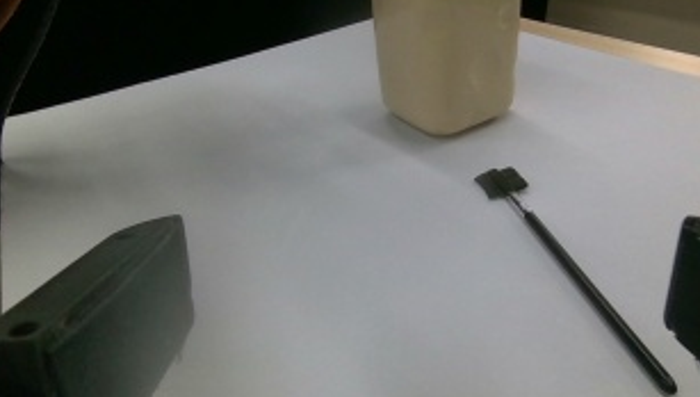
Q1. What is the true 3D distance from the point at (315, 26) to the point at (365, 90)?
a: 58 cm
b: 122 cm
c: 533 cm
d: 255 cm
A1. a: 58 cm

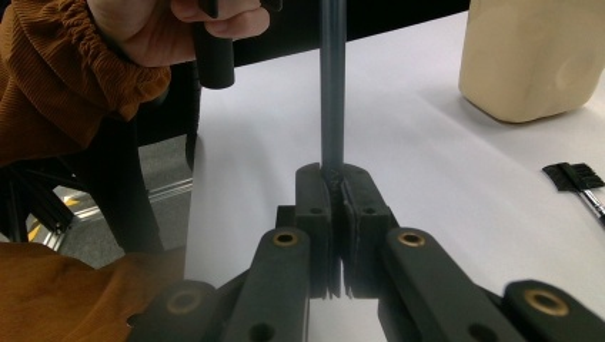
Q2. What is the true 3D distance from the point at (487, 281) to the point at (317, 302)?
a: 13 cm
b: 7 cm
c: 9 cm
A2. c: 9 cm

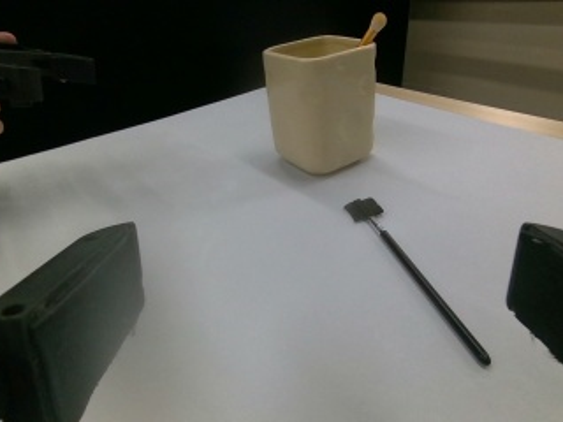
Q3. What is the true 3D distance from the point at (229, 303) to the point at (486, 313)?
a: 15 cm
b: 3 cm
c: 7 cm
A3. a: 15 cm

